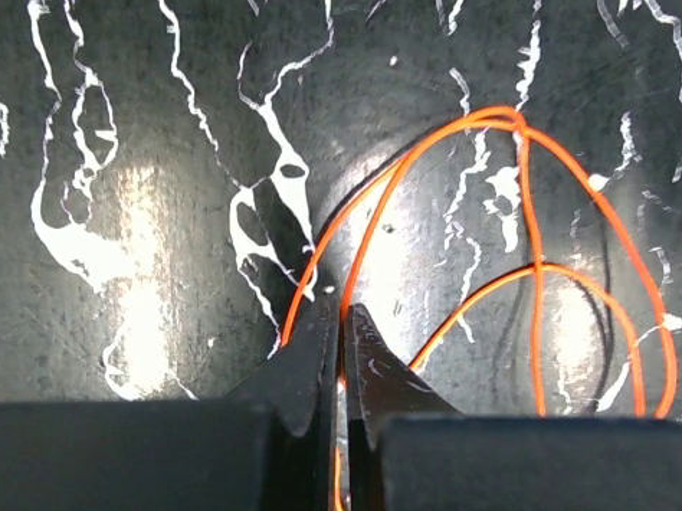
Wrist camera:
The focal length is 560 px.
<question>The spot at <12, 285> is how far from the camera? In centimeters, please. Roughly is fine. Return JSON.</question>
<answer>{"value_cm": 16}</answer>
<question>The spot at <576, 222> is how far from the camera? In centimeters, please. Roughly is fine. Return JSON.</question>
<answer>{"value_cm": 18}</answer>
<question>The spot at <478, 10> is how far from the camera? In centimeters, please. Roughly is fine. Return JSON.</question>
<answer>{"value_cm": 16}</answer>
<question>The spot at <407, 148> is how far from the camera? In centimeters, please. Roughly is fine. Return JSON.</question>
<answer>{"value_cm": 17}</answer>
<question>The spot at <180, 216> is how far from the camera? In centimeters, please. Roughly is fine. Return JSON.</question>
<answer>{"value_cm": 16}</answer>
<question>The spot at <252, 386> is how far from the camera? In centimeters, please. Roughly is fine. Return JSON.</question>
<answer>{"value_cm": 9}</answer>
